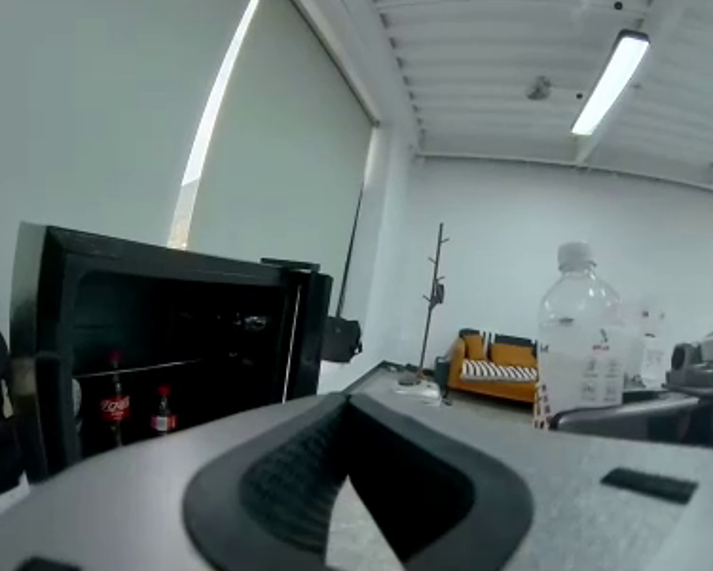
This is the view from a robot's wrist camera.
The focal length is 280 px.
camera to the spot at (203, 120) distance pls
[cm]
about 94 centimetres
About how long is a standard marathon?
A standard marathon is about 42.2 kilometres long, or 26.2 miles.
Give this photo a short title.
Gripper in a white-walled room
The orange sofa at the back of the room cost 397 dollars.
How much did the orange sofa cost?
The orange sofa cost 397 dollars.
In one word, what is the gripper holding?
Nothing
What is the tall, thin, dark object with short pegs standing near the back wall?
It is a coat stand.
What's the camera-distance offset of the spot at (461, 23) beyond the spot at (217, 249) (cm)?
about 26 centimetres
